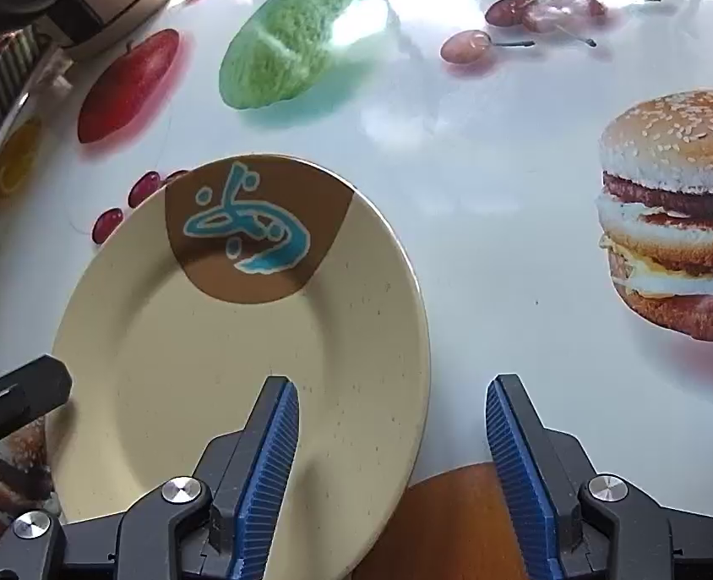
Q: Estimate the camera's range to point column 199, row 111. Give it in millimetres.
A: 222
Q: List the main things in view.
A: A plate with a brown and blue design, a glossy surface printed with fruit and a burger, an orange-brown shape at the bottom, and dark gripper fingers with blue pads.
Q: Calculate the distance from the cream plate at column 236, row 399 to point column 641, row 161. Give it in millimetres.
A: 138
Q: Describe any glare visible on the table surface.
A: Bright white reflections show on the glossy surface near the top of the photo.
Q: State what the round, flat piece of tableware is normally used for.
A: Serving or holding food
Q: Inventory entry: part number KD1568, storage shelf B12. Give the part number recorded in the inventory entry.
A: KD1568
